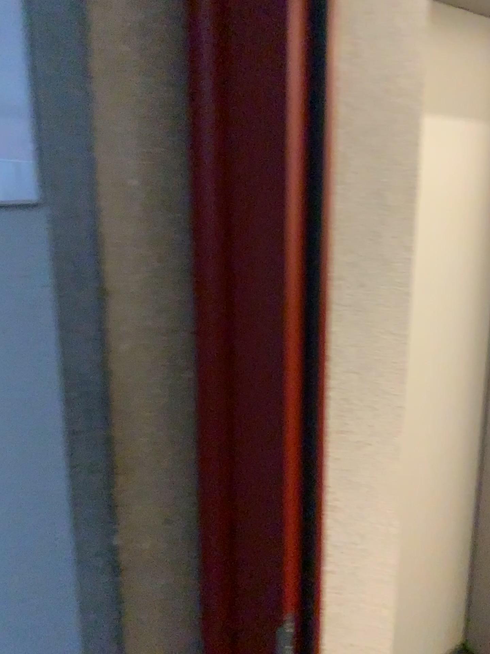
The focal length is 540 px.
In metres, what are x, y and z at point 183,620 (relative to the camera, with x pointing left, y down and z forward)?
(0.06, 0.29, 0.53)

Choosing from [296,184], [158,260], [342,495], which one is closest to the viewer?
[158,260]

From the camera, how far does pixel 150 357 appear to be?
466 mm

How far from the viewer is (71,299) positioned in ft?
1.58

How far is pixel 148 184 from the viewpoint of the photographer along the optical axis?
1.45 ft

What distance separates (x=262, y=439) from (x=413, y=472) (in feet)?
3.87

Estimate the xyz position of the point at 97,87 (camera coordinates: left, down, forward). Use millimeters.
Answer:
(118, -186, 433)

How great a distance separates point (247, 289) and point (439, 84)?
120 cm

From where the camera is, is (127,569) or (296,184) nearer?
(296,184)

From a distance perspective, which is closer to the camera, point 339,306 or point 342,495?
point 339,306

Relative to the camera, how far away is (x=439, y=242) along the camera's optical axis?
5.04ft

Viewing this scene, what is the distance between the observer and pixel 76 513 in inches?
20.0

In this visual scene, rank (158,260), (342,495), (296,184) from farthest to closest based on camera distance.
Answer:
(342,495) > (296,184) > (158,260)

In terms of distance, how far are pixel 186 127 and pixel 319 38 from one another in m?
0.14

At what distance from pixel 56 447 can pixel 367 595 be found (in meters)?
0.50

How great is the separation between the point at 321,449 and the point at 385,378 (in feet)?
0.80

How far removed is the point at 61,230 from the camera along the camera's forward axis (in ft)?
1.51

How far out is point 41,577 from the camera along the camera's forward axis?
63 cm

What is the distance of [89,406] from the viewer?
0.49 m

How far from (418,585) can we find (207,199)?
1.59m

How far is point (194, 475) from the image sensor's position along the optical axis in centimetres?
54

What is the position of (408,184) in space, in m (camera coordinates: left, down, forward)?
(-0.22, -0.18, 0.72)

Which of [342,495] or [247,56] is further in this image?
[342,495]
